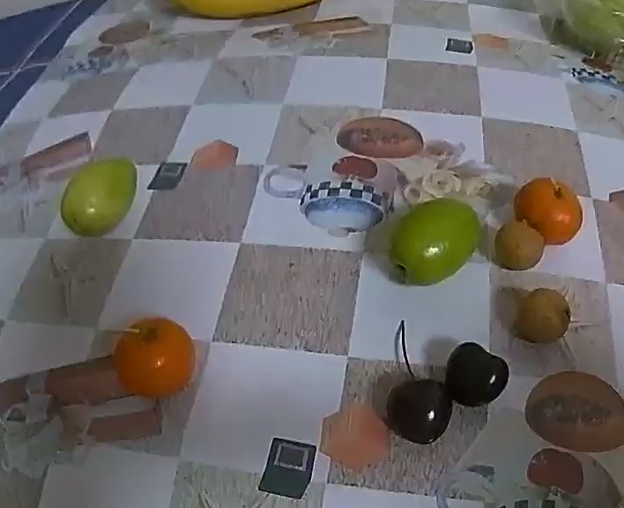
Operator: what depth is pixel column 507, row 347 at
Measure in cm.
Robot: The camera is 24.3 cm from pixel column 507, row 347.
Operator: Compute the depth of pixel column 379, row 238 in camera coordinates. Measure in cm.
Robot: Maybe 28.9 cm.
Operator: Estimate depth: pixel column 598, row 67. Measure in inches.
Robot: Its depth is about 15.1 in.
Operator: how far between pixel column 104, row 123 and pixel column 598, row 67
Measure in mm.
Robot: Looks like 389 mm.
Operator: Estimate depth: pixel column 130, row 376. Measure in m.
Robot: Approximately 0.224 m.
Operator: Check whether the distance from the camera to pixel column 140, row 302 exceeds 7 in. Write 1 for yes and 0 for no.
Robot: 1
